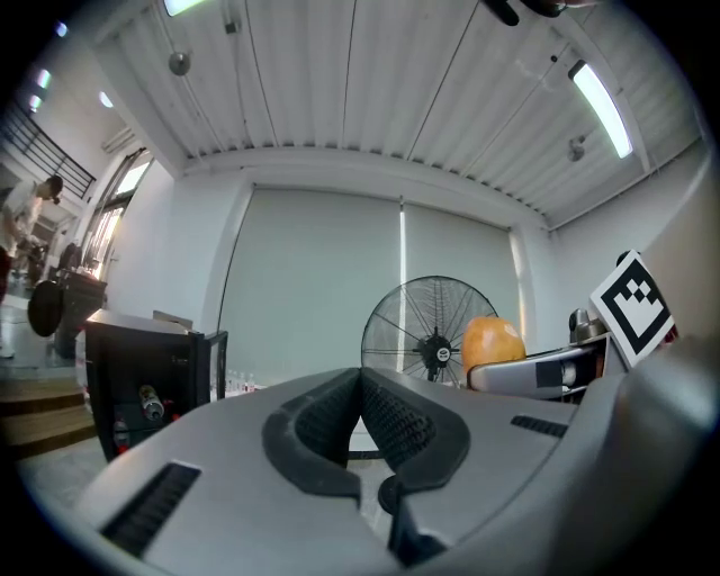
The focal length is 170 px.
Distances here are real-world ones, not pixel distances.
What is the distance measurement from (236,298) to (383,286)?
1.510m

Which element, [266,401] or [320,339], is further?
[320,339]

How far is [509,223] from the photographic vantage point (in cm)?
205.0

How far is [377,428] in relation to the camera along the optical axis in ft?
0.286

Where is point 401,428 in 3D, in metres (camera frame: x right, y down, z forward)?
(0.020, 0.070, 0.069)

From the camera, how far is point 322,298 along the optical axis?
5.345ft

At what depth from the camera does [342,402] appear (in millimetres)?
90

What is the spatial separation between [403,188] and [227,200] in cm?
201.3

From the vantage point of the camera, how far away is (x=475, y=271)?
1.900m

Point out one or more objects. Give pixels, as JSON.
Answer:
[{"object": "fridge", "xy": [140, 387]}, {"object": "fruit", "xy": [493, 342]}]

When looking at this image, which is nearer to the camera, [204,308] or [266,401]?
[266,401]

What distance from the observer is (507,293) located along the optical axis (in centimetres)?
190.7

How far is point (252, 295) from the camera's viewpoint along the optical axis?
60.59 inches

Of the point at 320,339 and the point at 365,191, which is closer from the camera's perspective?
the point at 320,339

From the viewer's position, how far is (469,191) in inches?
70.37

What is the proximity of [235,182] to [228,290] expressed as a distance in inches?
49.56

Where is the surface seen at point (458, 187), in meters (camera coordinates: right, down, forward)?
(1.210, -1.247, 1.777)

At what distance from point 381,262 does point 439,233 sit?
0.866 meters
